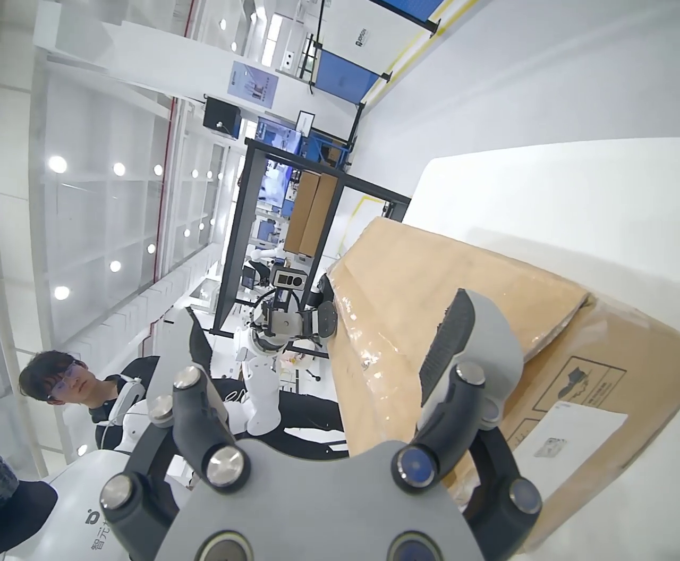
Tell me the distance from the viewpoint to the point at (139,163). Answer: Depth: 402.5 centimeters.
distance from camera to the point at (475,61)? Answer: The camera is 165.5 centimeters from the point at (475,61).
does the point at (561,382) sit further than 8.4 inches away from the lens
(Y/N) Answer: N
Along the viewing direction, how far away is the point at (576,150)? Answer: It's about 27.9 centimeters away.
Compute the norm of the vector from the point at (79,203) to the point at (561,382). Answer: Just about 471.7 centimeters.
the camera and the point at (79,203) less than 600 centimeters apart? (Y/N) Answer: Y
